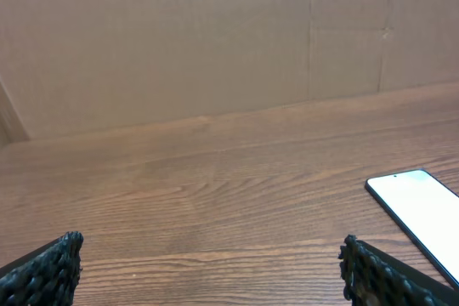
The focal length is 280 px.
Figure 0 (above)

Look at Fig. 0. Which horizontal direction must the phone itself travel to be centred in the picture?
left
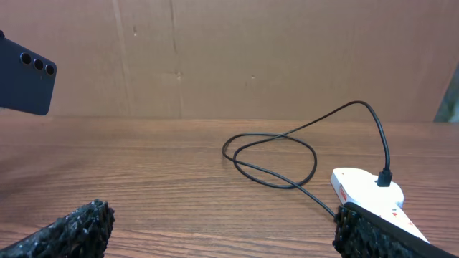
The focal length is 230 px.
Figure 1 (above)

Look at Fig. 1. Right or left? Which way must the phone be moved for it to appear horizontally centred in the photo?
right
